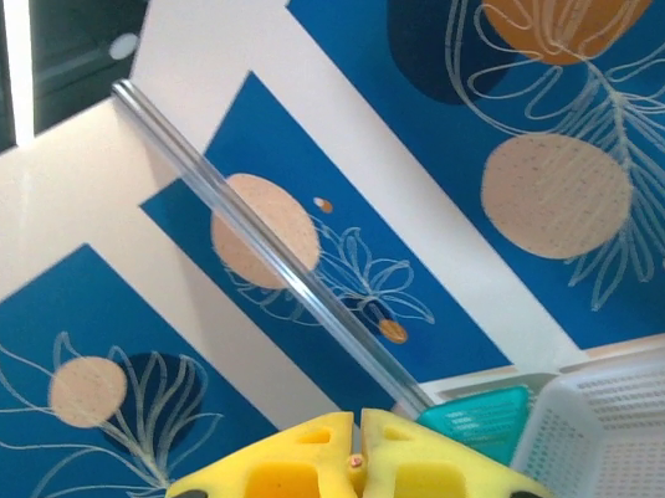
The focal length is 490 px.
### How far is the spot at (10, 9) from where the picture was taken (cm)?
212.7 cm.

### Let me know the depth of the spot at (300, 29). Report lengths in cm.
63.0 cm.

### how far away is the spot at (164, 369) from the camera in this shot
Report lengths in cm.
79.7 cm.

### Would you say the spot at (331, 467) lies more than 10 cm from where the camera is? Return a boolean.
False

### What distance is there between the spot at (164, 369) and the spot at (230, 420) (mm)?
138 mm.

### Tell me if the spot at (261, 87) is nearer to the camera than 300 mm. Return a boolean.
False

